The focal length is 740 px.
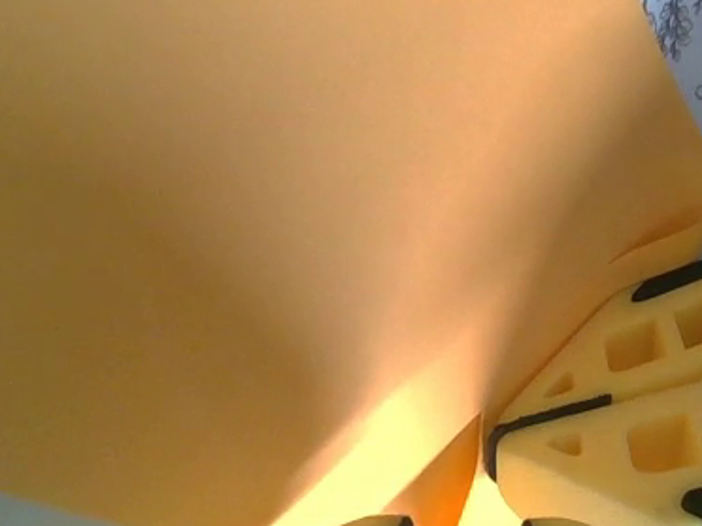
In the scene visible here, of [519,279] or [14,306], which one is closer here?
[14,306]

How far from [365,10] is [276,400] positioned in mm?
48

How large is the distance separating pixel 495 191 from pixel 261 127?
0.038 meters

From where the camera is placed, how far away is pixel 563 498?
10.9cm

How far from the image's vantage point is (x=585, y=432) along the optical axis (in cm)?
11.1

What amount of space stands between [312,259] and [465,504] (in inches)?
2.51

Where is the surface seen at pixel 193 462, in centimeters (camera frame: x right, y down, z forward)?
(-1.9, 2.4, 9.1)

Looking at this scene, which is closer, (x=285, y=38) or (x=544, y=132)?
(x=285, y=38)

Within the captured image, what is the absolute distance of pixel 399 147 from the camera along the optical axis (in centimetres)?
9.1

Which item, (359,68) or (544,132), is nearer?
(359,68)

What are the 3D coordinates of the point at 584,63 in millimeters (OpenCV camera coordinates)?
(34, -29, 104)

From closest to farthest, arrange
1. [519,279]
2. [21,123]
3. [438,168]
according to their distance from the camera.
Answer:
[21,123], [438,168], [519,279]

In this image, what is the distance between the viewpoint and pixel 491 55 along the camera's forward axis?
94 mm

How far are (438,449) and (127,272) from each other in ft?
0.202

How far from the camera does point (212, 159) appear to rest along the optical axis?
79mm

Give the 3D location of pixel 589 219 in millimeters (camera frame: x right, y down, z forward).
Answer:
(40, -7, 121)

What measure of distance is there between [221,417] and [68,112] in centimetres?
3.9

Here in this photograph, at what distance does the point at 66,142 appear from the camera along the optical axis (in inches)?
2.77

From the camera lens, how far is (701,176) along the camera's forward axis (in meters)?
0.133

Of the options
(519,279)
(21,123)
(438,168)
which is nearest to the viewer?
(21,123)

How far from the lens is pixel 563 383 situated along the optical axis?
0.124 metres

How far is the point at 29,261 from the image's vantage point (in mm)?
73
